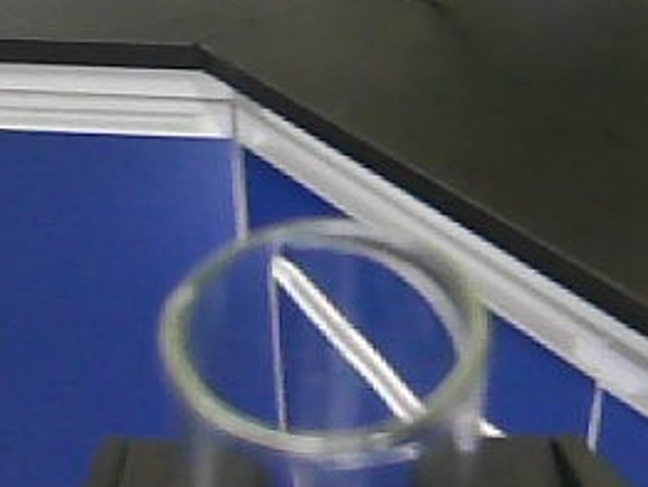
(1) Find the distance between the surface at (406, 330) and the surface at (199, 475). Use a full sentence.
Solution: A string stretched from the surface at (406, 330) to the surface at (199, 475) would measure 2.5 centimetres.
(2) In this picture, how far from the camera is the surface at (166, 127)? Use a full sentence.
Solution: The surface at (166, 127) appears at a camera distance of 103.8 centimetres.
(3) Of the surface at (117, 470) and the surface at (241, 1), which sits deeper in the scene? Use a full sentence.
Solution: Of the surface at (117, 470) and the surface at (241, 1), the more remote from the camera is the surface at (241, 1).
